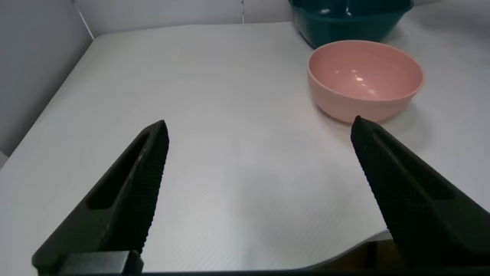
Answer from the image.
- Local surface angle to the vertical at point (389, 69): 18°
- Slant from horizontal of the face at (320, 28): 66°
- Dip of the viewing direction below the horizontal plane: 47°
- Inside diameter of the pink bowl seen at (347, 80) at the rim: 13.5 cm
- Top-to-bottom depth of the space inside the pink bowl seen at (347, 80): 6.5 cm
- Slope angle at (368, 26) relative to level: 66°
